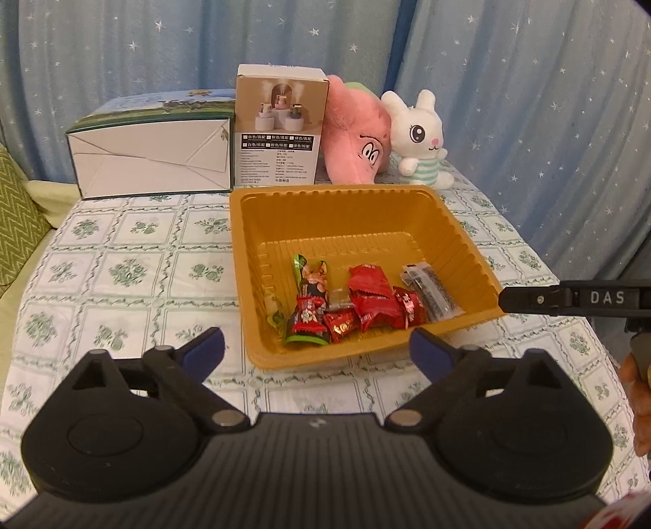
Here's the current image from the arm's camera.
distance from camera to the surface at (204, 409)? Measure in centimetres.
The camera sees the surface at (204, 409) at a depth of 6 cm.
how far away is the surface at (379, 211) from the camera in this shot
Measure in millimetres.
The surface at (379, 211) is at a depth of 394 mm.
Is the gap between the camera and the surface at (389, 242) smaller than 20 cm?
No.
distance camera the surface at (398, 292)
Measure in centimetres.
The estimated depth of the surface at (398, 292) from the camera is 31 cm.
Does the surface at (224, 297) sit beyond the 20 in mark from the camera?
No.
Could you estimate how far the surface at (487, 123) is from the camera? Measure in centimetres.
The surface at (487, 123) is at a depth of 67 cm.
